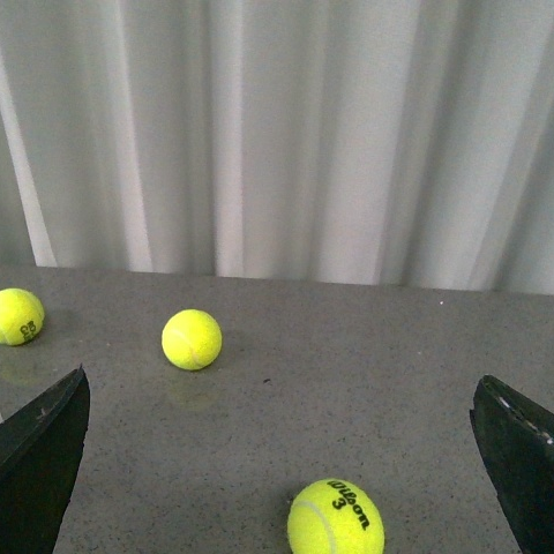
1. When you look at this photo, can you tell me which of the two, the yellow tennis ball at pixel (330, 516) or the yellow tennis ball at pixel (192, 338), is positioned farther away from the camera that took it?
The yellow tennis ball at pixel (192, 338)
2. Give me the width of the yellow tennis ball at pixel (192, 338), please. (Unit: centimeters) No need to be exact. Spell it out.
Seven centimetres
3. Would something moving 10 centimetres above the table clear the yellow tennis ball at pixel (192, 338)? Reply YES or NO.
YES
